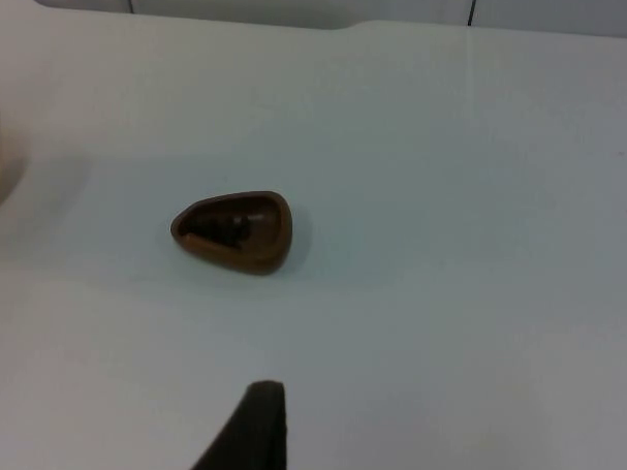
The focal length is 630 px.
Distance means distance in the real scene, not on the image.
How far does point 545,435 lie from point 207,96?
1.440ft

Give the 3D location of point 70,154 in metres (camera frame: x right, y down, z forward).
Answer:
(-0.220, -0.073, 0.577)

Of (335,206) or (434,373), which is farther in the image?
(335,206)

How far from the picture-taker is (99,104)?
0.627m

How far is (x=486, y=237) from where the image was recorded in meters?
0.518

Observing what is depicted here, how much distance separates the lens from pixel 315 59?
2.255ft

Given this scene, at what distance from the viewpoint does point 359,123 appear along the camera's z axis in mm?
615

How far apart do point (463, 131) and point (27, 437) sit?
1.470ft

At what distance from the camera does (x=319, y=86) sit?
2.147ft

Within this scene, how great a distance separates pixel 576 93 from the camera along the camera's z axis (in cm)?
65.2

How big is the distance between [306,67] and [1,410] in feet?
1.448

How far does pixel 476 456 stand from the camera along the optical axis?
39.4 centimetres

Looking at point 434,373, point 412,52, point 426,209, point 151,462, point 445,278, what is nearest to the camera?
point 151,462

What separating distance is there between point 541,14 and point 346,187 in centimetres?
33.9

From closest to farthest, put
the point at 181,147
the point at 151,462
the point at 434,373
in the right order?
the point at 151,462 < the point at 434,373 < the point at 181,147

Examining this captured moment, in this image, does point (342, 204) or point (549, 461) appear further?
point (342, 204)

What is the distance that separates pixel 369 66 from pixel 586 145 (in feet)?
0.764

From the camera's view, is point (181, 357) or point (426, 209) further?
point (426, 209)

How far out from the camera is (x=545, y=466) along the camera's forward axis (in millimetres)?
390

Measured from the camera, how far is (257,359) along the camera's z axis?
0.437m

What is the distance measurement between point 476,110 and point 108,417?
44.3 centimetres

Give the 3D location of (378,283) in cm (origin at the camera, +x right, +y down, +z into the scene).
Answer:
(5.0, 3.8, 48.4)

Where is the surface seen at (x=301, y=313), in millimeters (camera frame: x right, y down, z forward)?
(-9, 58, 464)
